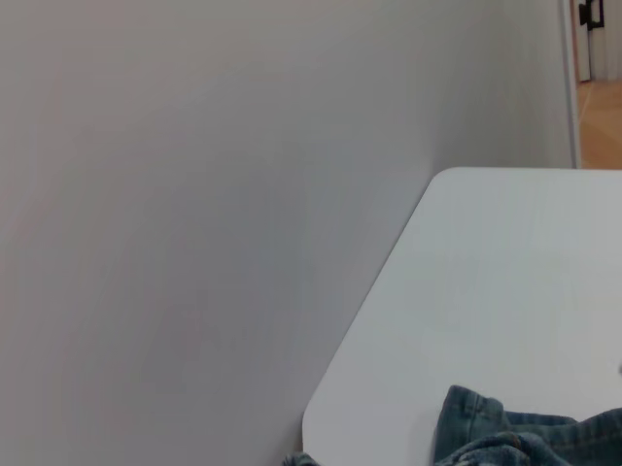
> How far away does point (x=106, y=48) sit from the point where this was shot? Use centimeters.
around 33.0 centimeters
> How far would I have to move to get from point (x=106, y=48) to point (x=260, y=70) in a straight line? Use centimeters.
around 14.3 centimeters
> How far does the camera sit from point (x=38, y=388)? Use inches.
around 12.8 inches
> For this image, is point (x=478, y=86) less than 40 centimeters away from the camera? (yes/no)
no
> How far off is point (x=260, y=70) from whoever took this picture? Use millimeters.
around 449 millimeters
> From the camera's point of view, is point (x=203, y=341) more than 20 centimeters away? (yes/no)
yes
